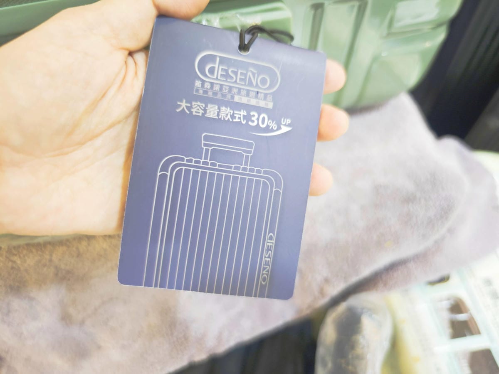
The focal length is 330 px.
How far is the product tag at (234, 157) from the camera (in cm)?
13.3
